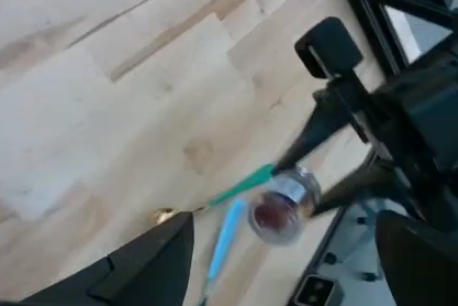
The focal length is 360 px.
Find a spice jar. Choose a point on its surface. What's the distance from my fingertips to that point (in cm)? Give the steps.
Where the fingertips would meet: pixel (287, 225), depth: about 11.0 cm
Spice jar: pixel (281, 208), depth: about 24.2 cm
Forward = object depth - fingertip depth = 24.2 - 11.0 = 13.2 cm
Right of the fingertips: about 0.8 cm
Down from the fingertips: about 1.2 cm
Total distance = sqrt(forward^2 + right^2 + down^2) = sqrt(13.2^2 + 0.8^2 + 1.2^2) = 13.3 cm
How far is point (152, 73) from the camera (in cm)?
34.6
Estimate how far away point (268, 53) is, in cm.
45.8
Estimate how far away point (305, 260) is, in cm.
46.5
